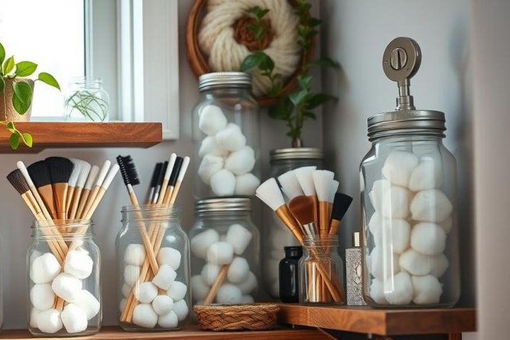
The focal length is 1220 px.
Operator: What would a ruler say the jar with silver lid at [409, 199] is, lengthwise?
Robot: 0.27 metres.
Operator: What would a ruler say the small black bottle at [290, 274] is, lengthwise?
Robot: 0.07 metres.
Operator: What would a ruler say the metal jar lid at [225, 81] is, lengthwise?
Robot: 0.06 metres.
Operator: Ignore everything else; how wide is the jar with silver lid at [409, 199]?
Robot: 0.09 metres.
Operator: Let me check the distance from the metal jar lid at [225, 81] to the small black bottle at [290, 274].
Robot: 0.25 metres.
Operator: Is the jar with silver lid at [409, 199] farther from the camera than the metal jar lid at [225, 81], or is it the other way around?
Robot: The metal jar lid.
